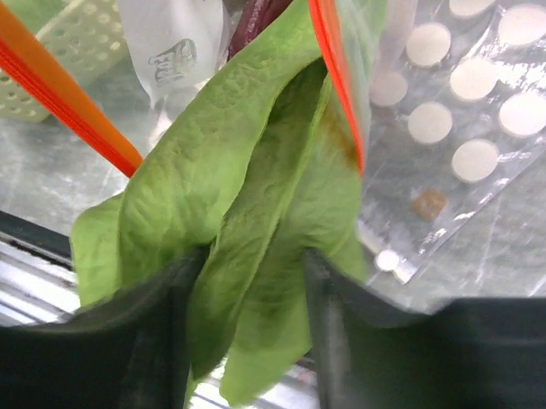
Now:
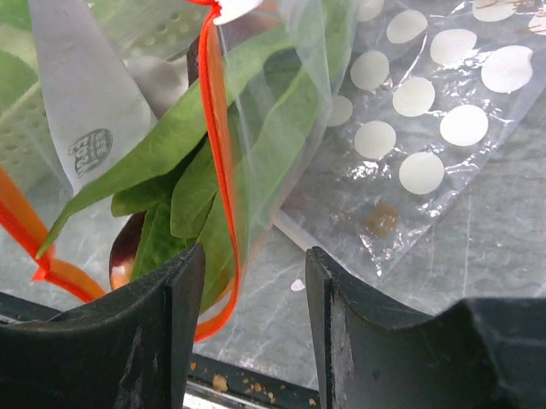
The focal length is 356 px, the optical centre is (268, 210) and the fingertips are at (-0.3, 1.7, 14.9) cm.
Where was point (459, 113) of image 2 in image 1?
[521, 100]
